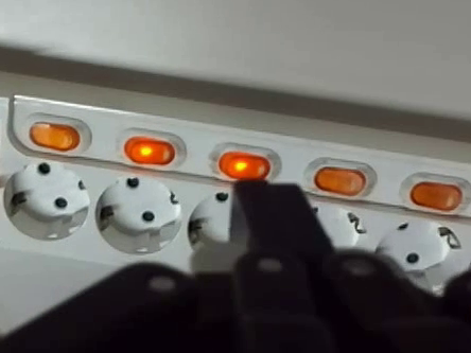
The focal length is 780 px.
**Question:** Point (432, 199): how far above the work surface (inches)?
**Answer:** Its height is 1.3 in.

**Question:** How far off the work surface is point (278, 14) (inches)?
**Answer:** It's 0.0 in up.

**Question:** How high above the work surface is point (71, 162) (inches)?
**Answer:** It's 1.6 in up.

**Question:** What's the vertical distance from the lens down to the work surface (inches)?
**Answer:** It's 14.0 in up.

